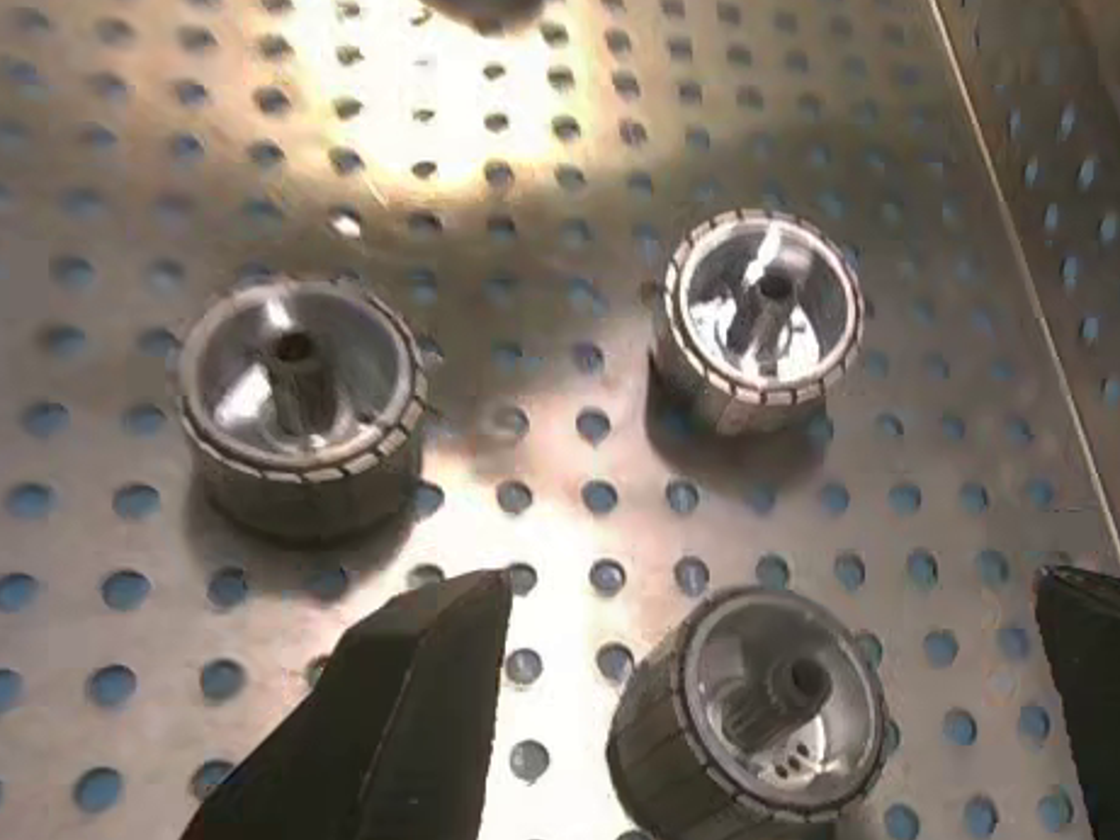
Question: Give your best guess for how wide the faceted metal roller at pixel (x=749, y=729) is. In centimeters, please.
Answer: 4.3 cm wide.

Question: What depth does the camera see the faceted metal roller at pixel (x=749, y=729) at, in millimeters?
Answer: I'd estimate 136 mm.

